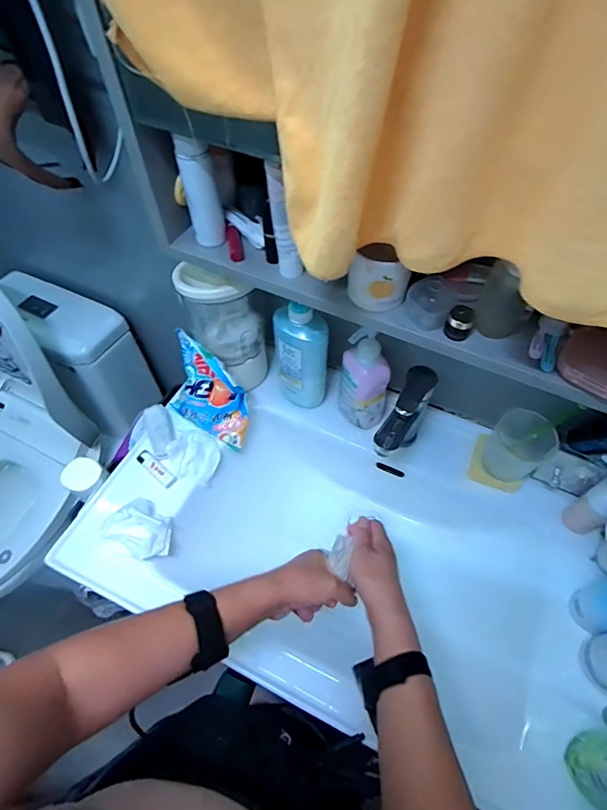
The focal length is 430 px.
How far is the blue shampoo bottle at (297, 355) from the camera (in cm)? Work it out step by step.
Edges: (301, 304), (301, 407)
Physical size ≈ 17.0 cm
Apparent size = 407 − 304 = 103 px
Depth = focal length × physical size / apparent size = 430 × 17.0 / 103 = 71.0 cm
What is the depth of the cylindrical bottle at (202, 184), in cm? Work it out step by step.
Edges: (187, 137), (214, 247)
Physical size ≈ 13.5 cm
Apparent size = √((214 − 187)² + (247 − 137)²) = 113 px
Depth = focal length × physical size / apparent size = 430 × 13.5 / 113 = 51.4 cm
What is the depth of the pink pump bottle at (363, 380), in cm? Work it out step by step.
Edges: (372, 332), (359, 428)
Physical size ≈ 15.4 cm
Apparent size = √((372 − 359)² + (428 − 332)²) = 97 px
Depth = focal length × physical size / apparent size = 430 × 15.4 / 97 = 68.3 cm
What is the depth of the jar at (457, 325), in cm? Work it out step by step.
Edges: (459, 304), (459, 341)
Physical size ≈ 4.1 cm
Apparent size = 341 − 304 = 37 px
Depth = focal length × physical size / apparent size = 430 × 4.1 / 37 = 47.6 cm
